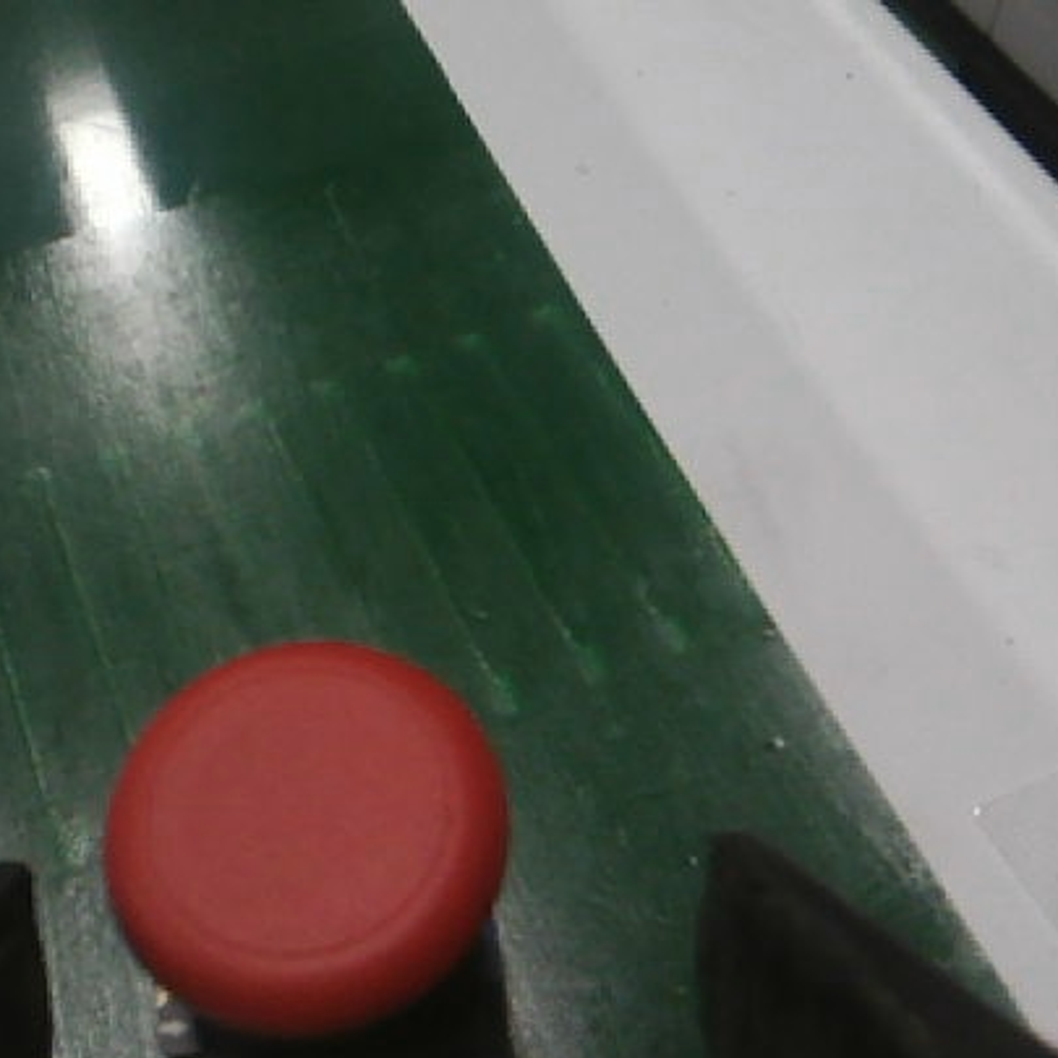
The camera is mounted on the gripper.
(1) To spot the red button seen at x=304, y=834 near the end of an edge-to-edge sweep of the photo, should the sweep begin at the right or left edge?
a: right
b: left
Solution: a: right
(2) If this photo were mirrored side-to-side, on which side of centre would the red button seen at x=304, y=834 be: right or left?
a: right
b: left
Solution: a: right
